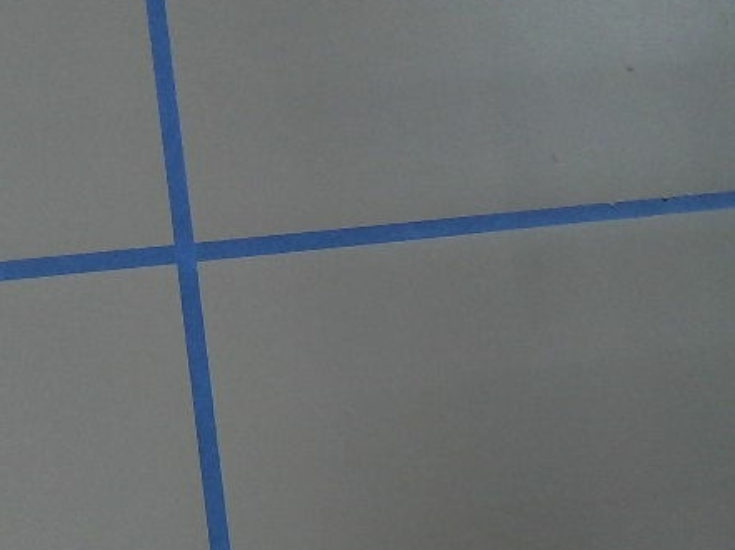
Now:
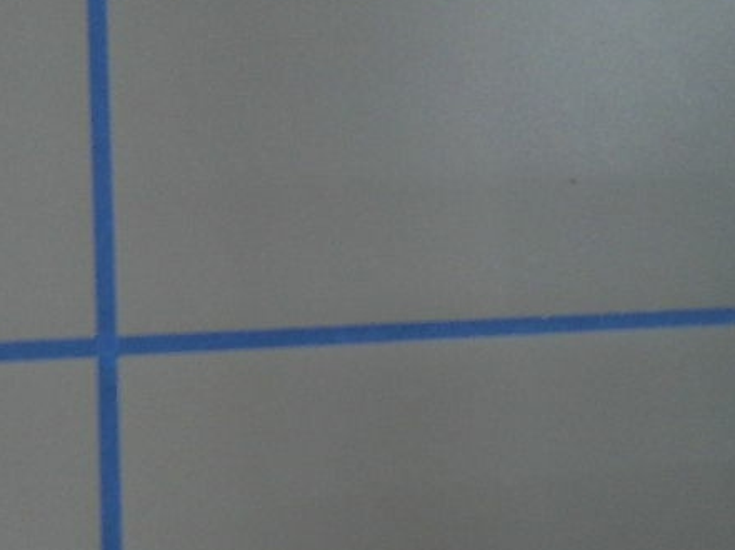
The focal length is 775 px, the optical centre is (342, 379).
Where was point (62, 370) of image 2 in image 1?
[144, 279]
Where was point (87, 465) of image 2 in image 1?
[175, 369]
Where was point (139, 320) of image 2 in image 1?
[215, 227]
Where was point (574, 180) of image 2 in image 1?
[632, 68]
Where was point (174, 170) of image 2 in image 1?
[238, 81]
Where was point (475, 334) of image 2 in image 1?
[545, 223]
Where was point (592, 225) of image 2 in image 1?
[653, 111]
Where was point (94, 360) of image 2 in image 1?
[172, 267]
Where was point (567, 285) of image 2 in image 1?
[633, 171]
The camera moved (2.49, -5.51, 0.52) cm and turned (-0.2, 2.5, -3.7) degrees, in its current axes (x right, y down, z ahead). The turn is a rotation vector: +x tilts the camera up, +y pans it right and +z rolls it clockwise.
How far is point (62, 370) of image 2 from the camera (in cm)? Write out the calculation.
In image 1: (144, 279)
Lens distortion: small
With the camera's turn undone = (144, 279) rotated by (0.2, -2.5, 3.7) degrees = (115, 261)
Parallax in y = 261 - 370 = -109 px
Pixels from centre = 261 - 379 = -118 px
Depth = (focal length * move down - pixels from centre * move ahead) / parallax = (775 * (-5.51) - (-118) * 0.52) / (-109) = (-4270.25 - (-61.36)) / (-109) = -4208.89 / (-109) = 38.6 cm
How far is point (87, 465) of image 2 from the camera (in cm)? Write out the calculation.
In image 1: (175, 369)
Lens distortion: small
With the camera's turn undone = (175, 369) rotated by (0.2, -2.5, 3.7) degrees = (140, 354)
Parallax in y = 354 - 465 = -111 px
Pixels from centre = 354 - 379 = -25 px
Depth = (focal length * move down - pixels from centre * move ahead) / parallax = (775 * (-5.51) - (-25) * 0.52) / (-111) = (-4270.25 - (-13)) / (-111) = -4257.25 / (-111) = 38.4 cm
